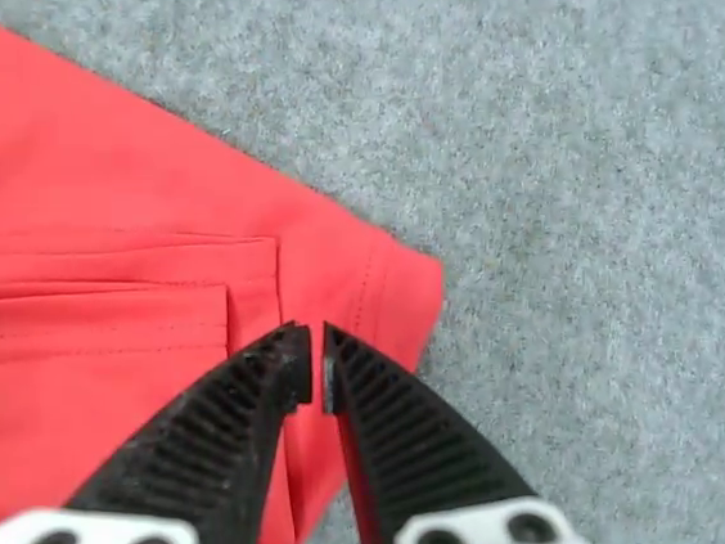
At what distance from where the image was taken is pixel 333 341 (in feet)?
0.425

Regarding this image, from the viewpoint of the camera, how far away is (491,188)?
9.12 inches

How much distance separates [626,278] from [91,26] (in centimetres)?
22.7

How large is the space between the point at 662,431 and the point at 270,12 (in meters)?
0.236

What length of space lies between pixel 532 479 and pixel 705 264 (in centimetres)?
12.6

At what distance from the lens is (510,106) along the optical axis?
0.235 metres

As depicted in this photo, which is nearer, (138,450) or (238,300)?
(138,450)

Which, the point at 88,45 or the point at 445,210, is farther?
the point at 445,210

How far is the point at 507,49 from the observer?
235 mm

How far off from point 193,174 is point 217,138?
0.64 inches

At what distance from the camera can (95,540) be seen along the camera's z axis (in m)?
0.072

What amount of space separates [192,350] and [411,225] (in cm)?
9.1

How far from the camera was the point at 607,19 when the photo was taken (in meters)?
0.251

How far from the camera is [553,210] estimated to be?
9.50 inches

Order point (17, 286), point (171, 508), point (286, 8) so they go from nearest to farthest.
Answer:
point (171, 508)
point (17, 286)
point (286, 8)

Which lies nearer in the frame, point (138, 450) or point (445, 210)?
point (138, 450)

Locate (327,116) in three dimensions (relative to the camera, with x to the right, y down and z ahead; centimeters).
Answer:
(-1.3, -5.6, 20.9)

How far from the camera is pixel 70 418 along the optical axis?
0.580 ft

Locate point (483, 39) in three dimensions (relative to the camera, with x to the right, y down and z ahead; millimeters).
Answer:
(48, -92, 231)

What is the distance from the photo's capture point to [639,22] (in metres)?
0.257

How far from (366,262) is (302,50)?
7.9 cm

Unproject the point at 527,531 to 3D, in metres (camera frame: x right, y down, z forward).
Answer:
(0.022, 0.035, 0.080)

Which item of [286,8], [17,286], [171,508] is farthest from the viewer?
[286,8]
